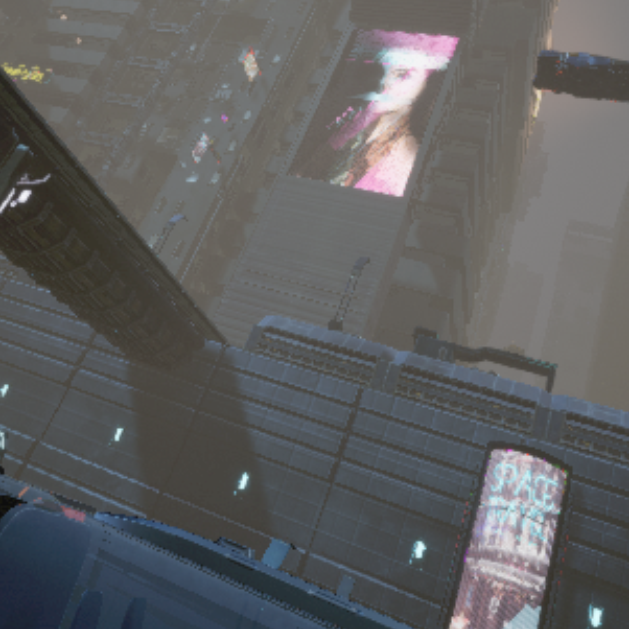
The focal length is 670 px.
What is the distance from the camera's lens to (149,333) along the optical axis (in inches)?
972

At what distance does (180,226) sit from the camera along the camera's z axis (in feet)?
153

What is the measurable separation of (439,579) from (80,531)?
16.3m

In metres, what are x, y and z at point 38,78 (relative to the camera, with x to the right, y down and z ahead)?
(-22.31, -19.17, 51.72)

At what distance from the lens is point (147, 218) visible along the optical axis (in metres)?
47.6

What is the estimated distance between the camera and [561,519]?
22.4 m

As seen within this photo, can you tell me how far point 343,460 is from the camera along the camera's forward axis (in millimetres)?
25174

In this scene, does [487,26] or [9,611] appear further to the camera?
[487,26]

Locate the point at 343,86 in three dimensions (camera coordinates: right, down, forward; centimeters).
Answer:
(278, -2191, 6163)

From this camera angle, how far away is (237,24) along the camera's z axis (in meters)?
55.7

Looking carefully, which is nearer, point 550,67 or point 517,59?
point 550,67

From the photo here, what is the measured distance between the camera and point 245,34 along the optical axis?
183ft

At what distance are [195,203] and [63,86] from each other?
15687mm

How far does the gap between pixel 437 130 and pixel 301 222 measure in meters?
11.7

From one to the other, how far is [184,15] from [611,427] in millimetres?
50208

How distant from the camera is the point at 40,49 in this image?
53.6 m

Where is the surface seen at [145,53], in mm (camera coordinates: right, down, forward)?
(-14654, -22665, 55150)

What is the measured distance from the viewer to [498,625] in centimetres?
2238

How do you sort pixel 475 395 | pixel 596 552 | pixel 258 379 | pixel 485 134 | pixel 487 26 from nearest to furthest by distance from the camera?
1. pixel 596 552
2. pixel 475 395
3. pixel 258 379
4. pixel 485 134
5. pixel 487 26

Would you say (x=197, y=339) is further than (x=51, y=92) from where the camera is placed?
No

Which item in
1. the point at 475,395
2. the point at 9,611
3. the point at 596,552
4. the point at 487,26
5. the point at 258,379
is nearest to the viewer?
the point at 9,611

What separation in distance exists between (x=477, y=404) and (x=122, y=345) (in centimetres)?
1367

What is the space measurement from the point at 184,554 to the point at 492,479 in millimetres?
17441
